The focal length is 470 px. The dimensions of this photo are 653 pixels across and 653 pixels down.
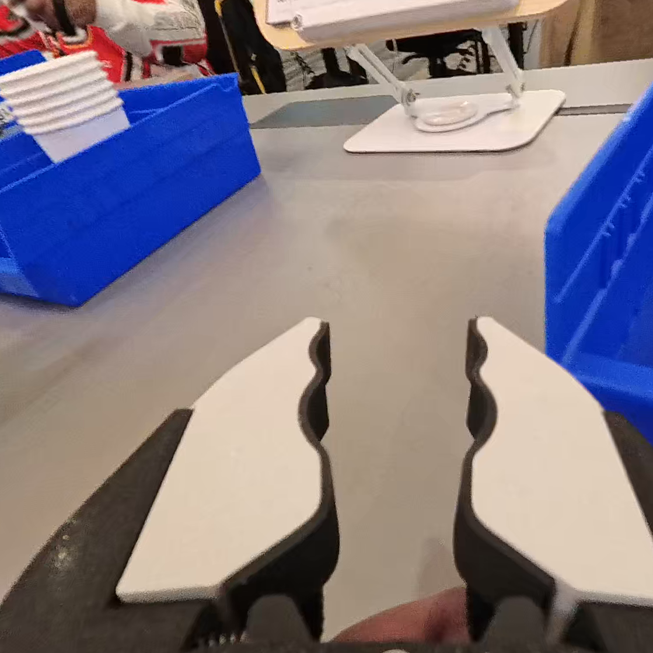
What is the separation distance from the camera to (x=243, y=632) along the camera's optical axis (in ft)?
0.22

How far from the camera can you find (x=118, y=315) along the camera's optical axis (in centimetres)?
41.4

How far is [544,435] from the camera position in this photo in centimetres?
8.0

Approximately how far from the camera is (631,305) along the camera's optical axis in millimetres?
218

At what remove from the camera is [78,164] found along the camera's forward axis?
425 mm

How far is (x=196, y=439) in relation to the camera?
0.09m

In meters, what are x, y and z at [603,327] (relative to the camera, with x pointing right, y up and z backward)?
(0.120, -0.001, -0.186)

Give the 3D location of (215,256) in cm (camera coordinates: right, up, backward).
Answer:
(-9.4, 5.9, -44.8)

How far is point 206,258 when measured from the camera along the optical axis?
1.478 ft

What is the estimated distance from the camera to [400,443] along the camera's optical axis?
0.723 feet

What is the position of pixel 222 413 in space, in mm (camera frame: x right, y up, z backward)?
(-19, -17, -94)

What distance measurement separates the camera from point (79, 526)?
74 millimetres
